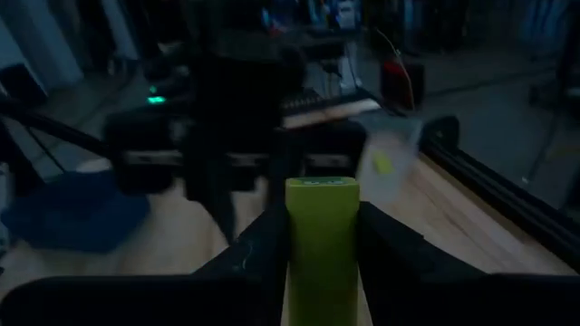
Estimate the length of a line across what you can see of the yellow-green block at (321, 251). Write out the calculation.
Actual size ≈ 1.9 cm
Edge pixels: (292, 251), (354, 251)
Apparent size = 354 - 292 = 62 px
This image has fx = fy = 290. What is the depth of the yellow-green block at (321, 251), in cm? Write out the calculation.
Depth = focal length · actual size / apparent size = 290 · 1.9 / 62 = 8.9 cm
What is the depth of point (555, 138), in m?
1.948
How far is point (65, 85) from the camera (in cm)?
473.4
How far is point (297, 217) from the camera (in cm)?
9.0
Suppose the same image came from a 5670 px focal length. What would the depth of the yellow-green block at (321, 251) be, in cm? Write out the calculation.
Depth = focal length · actual size / apparent size = 5670 · 1.9 / 62 = 173.8 cm
